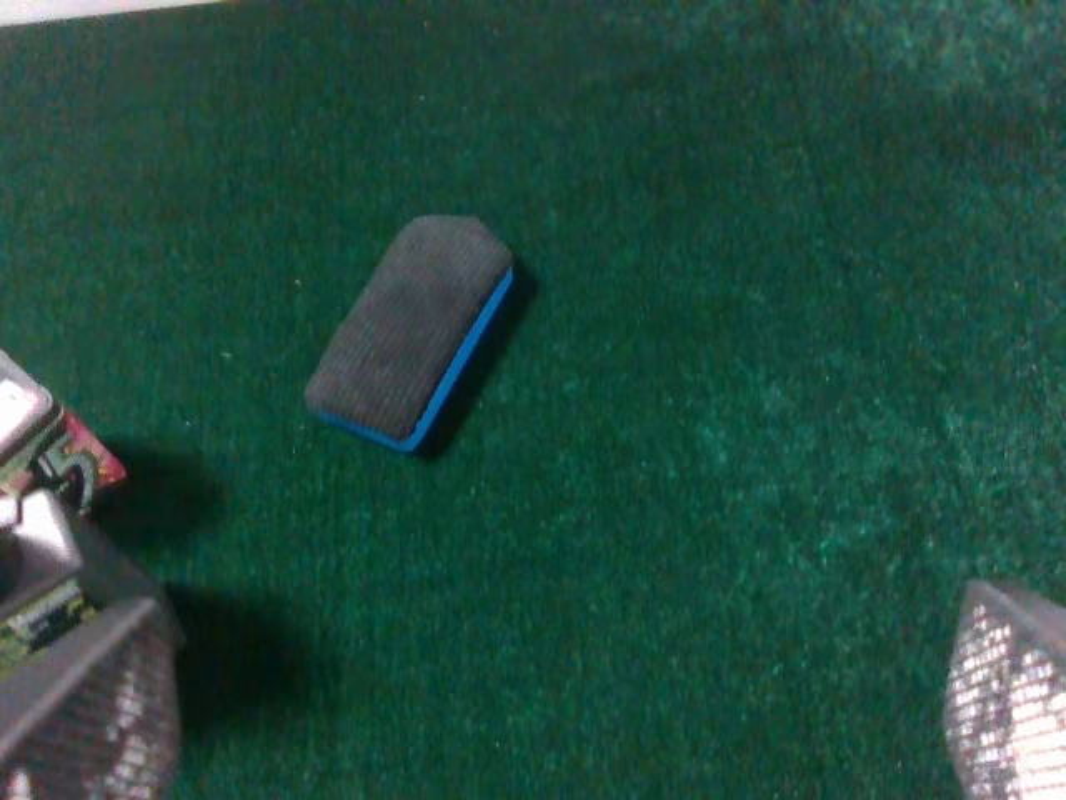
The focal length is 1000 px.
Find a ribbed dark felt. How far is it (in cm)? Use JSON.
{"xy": [383, 365], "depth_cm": 44.8}
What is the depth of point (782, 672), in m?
0.409
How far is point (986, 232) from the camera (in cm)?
49.9
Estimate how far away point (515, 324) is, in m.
0.488
